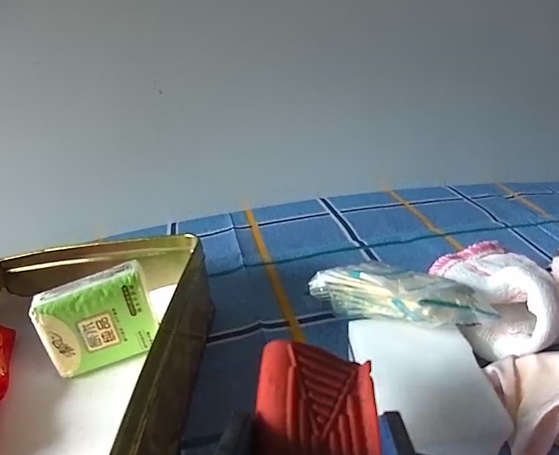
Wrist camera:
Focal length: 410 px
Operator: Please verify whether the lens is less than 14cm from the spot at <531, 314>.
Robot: no
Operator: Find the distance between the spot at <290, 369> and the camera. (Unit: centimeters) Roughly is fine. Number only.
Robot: 12
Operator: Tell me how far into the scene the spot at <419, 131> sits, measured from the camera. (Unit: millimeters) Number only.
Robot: 439
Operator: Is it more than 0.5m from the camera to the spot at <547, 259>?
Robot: no
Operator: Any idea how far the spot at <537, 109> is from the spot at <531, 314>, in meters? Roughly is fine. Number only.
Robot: 0.40
